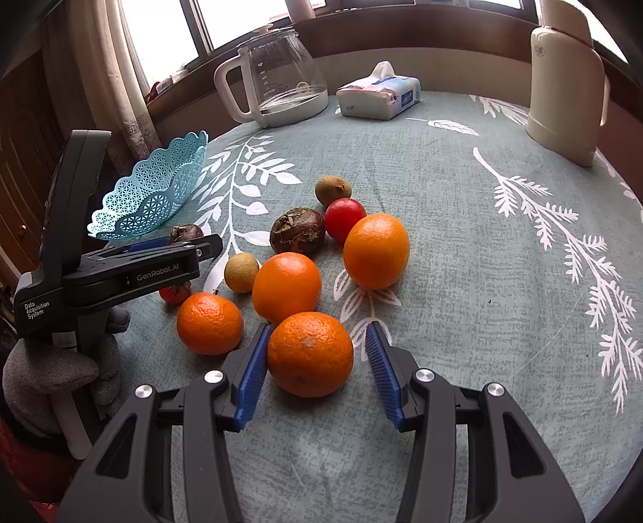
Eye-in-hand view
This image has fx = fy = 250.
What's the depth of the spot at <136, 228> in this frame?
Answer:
Approx. 22.0 cm
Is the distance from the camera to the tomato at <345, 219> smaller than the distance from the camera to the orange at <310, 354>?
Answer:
No
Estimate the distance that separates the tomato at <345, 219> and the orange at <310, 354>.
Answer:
Approx. 9.5 cm
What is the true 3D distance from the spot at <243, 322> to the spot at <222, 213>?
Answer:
Approx. 14.6 cm
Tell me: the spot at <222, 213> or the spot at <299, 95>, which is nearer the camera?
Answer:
The spot at <222, 213>
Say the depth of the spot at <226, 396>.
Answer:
Approx. 6.6 cm
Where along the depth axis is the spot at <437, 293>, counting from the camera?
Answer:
Approx. 12.8 cm
